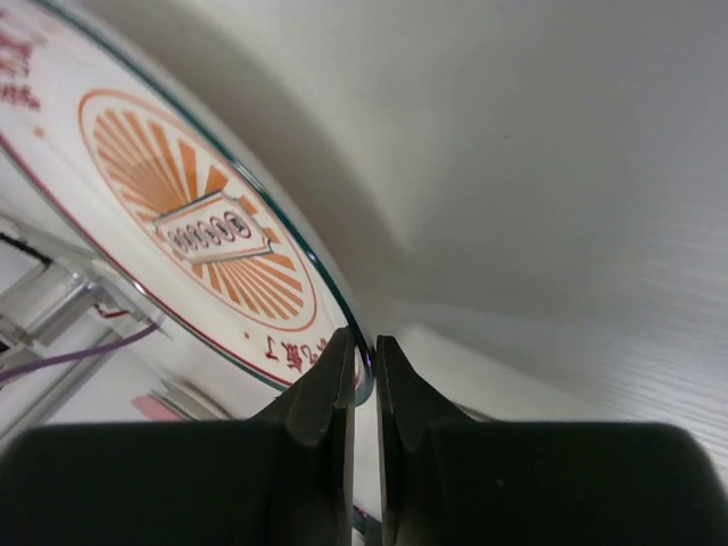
How far into the scene is point (437, 56), counting from the camera, in centimeters? approx. 7.9 cm
From the camera, how far is point (16, 327), in centimeters? approx. 41.7 cm
Would you say point (662, 72) sits under 2.8 cm away from the camera? Write 1 for yes and 0 for no. 0
Depth estimate for point (621, 179), please. Use centimeters. approx. 7.7 cm
I'd like the distance from the camera to point (545, 57). Use centimeters. approx. 6.9 cm
How far from the camera would you say point (642, 294) is, in centimeters? approx. 9.4 cm
